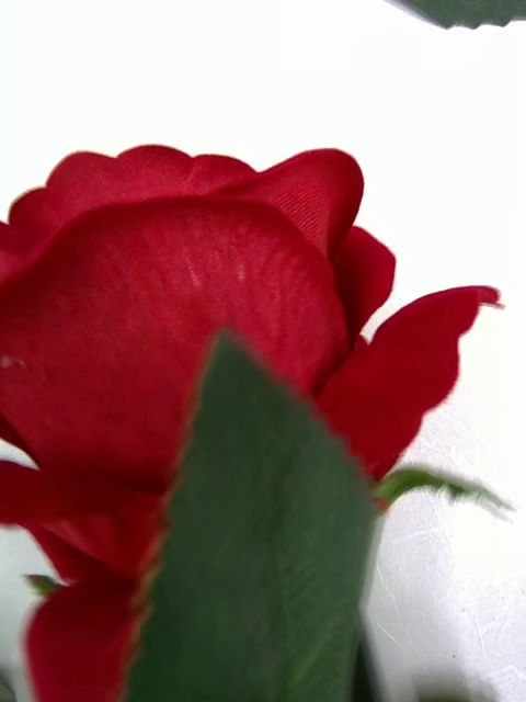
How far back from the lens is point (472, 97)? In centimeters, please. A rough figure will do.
About 11 centimeters from the camera.

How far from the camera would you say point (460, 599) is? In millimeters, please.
The depth is 102 millimeters.

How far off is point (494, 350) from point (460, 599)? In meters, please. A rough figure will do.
They're about 0.06 meters apart.

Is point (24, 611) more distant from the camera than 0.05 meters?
Yes.

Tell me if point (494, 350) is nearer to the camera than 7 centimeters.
No.

